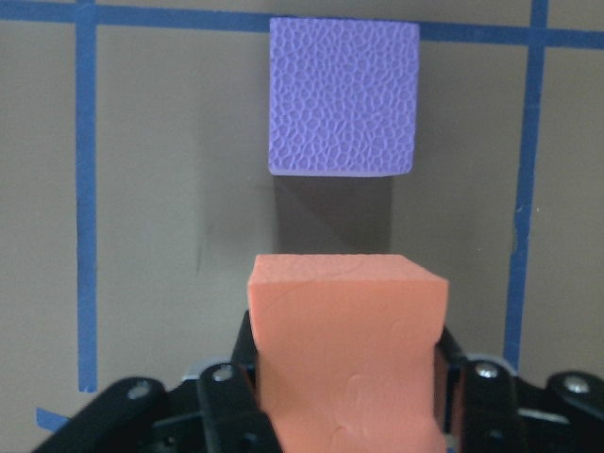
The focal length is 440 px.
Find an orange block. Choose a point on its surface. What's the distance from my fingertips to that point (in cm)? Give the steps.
Where the fingertips would meet: pixel (341, 332), depth ≈ 15.9 cm
Orange block: pixel (346, 326), depth ≈ 12.9 cm
Forward = object depth − fingertip depth = 12.9 − 15.9 = -3.0 cm
Right of the fingertips ≈ -0.1 cm
Down from the fingertips ≈ -0.9 cm
Straight-line distance = √(forward² + right² + down²) = √((-3.0)² + (-0.1)² + (-0.9)²) = 3.1 cm
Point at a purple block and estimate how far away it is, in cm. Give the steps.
Pixel: (343, 73)
Opposite edges: (343, 176), (344, 20)
Size in pixels = √((344 − 343)² + (176 − 20)²) = 156 px
Real size ≈ 6.0 cm
Depth = focal length × real size / size in pixels = 440 × 6.0 / 156 = 16.9 cm
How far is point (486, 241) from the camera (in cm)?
25.1
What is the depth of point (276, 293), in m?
0.13
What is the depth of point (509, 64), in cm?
24.1
